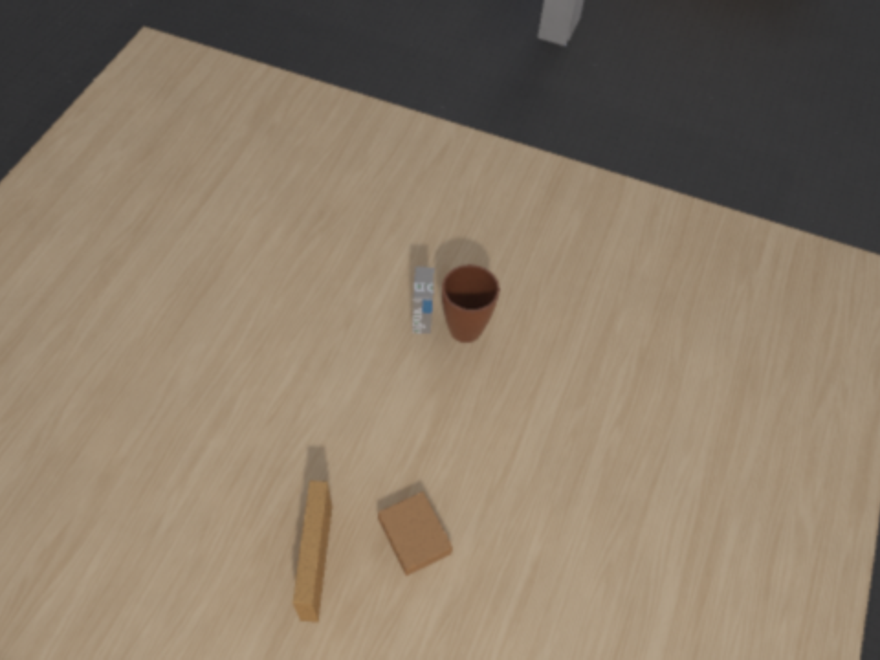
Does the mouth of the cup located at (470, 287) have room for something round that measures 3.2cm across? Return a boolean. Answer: True
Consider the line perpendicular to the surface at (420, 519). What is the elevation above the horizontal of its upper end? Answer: 90 degrees.
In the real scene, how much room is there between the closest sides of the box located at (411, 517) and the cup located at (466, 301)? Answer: 16.6cm.
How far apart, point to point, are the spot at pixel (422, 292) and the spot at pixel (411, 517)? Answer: 21.6cm.
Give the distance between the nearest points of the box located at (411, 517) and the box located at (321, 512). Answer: 4.2cm.
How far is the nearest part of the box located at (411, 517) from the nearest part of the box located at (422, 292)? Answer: 17.8cm.
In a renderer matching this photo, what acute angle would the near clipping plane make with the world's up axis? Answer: 58 degrees.
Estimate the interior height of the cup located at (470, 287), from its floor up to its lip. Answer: 7.0cm.
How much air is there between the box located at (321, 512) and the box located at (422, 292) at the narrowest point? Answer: 20.1cm.
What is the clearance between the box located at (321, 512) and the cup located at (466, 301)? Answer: 20.4cm.
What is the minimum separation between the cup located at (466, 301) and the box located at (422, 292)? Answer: 0.8cm.
